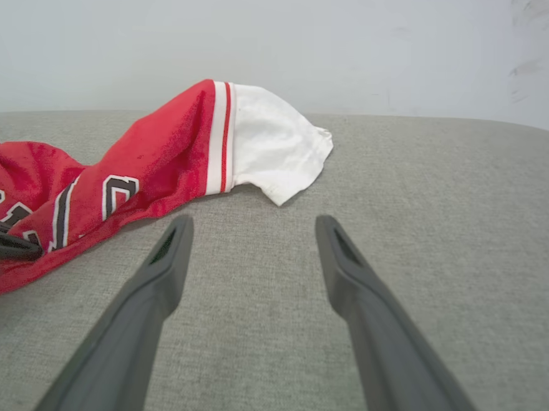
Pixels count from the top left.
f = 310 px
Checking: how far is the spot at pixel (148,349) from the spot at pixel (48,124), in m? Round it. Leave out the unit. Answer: 0.39
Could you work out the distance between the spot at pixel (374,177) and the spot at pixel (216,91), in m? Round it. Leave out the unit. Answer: 0.14
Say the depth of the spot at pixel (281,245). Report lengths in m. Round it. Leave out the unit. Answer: 0.19
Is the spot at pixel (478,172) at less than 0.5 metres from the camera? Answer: yes
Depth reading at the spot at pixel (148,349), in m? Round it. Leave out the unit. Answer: 0.07
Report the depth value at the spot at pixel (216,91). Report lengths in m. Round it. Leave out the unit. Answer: 0.23
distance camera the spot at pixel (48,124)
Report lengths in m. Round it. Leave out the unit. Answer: 0.34
